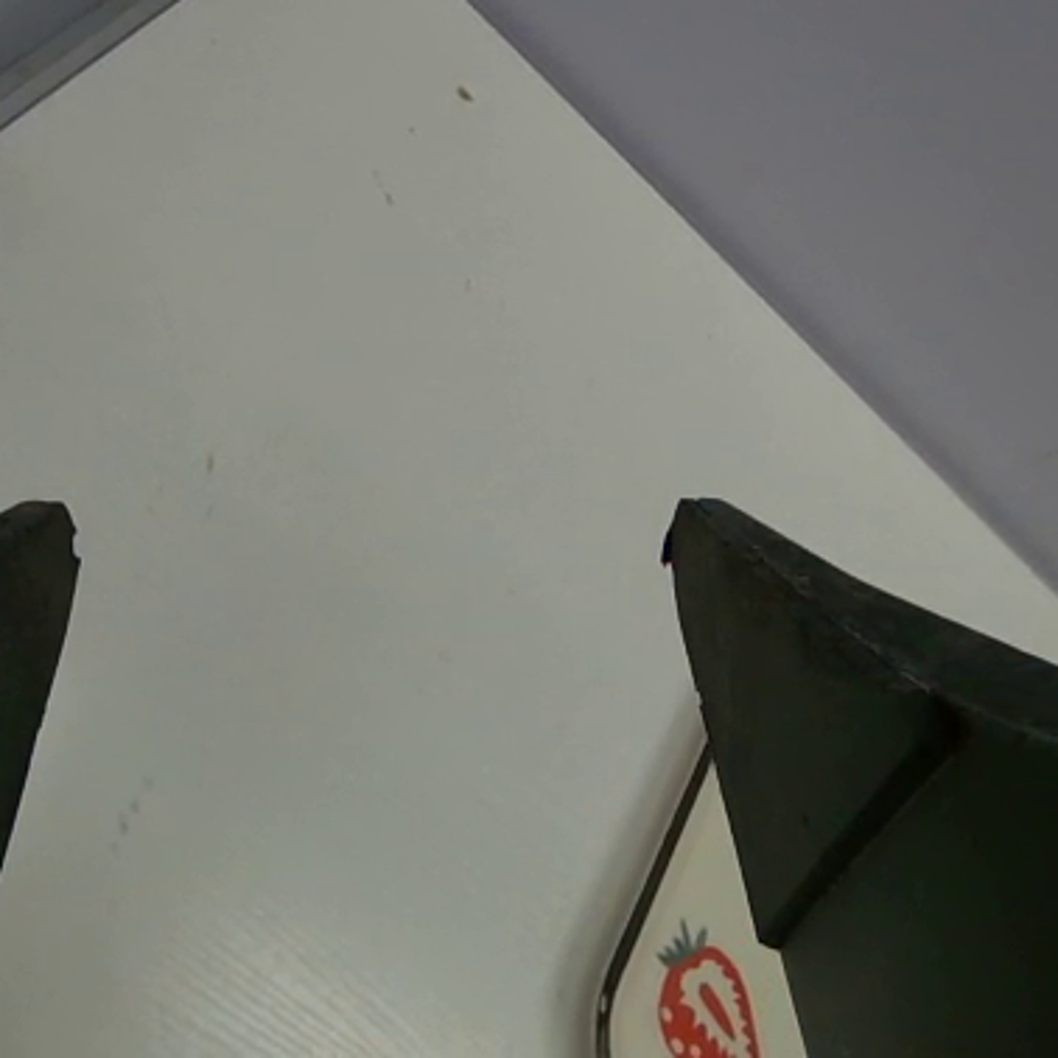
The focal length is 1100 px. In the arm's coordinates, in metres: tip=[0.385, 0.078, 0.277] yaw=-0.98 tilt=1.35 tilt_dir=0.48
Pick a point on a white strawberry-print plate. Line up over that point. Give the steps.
White strawberry-print plate: pixel (695, 989)
Spot straight below the gripper: (37, 750)
Offset right in the picture ≈ 0.267 m
Offset up in the picture ≈ -0.078 m
Picture right, in the arm's axes = (cos(yaw), sin(yaw)) = (cos(-0.98), sin(-0.98)) = (0.557, -0.830)
Picture up, in the arm's axes = (-sin(yaw), cos(yaw)) = (0.830, 0.557)
Move = offset right × picture right + offset up × picture up = 0.267 × (0.557, -0.830) + (-0.078) × (0.830, 0.557) = (0.084, -0.265) m
Goal = tip + move = (0.385, 0.078) + (0.084, -0.265) = (0.469, -0.187) m
Distance to move = √(0.084² + (-0.265)²) = 0.278 m
Lined up before the move (within 0.02 m)? 0.278 ≥ 0.02, so no
